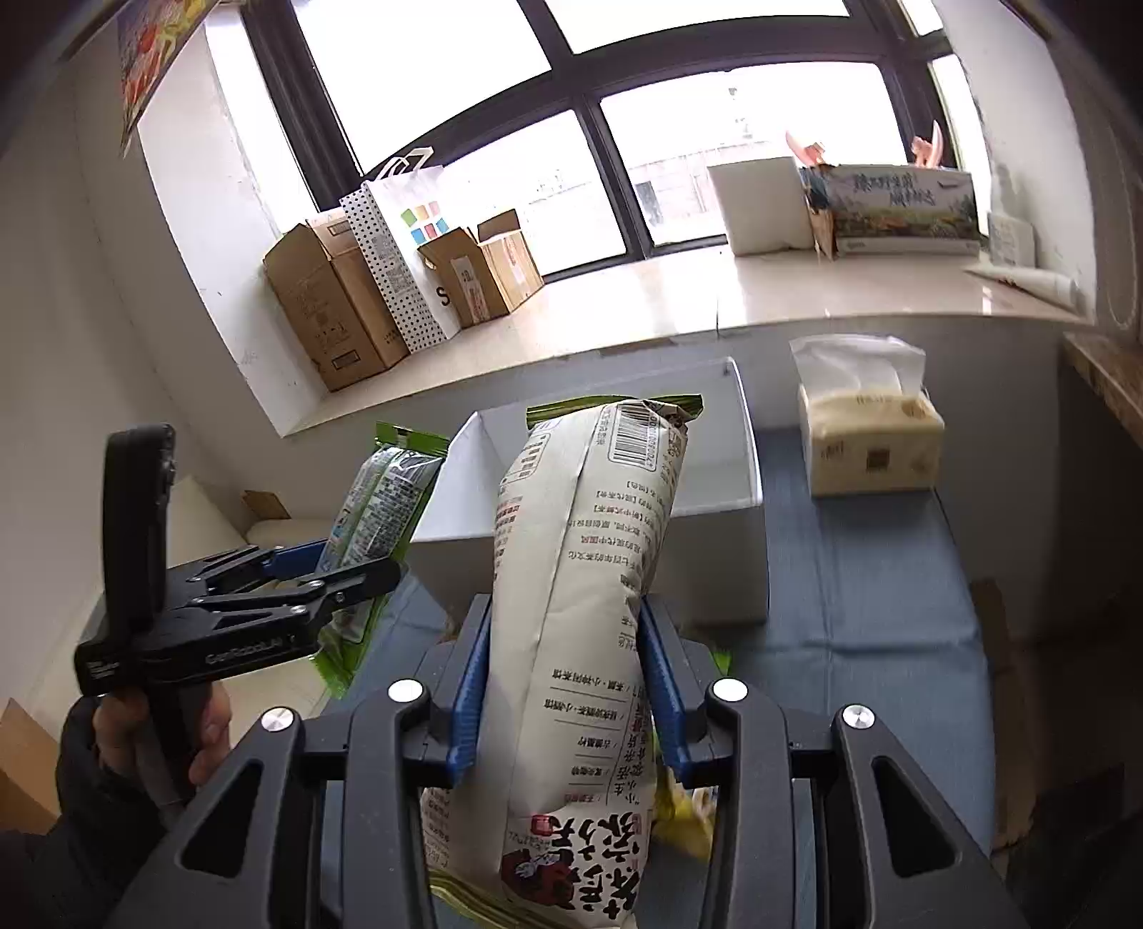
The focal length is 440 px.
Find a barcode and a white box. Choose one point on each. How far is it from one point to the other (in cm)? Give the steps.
Barcode: pixel (636, 427), depth ≈ 13.3 cm
White box: pixel (712, 559), depth ≈ 26.9 cm
Difference across the image ≈ 9.6 cm
Depth difference = 26.9 − 13.3 = 13.6 cm
Distance = √(difference across the image² + depth difference²) = √(9.6² + 13.6²) = 16.6 cm
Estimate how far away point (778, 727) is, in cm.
6.5
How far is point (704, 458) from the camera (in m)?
0.45
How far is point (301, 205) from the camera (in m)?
0.86
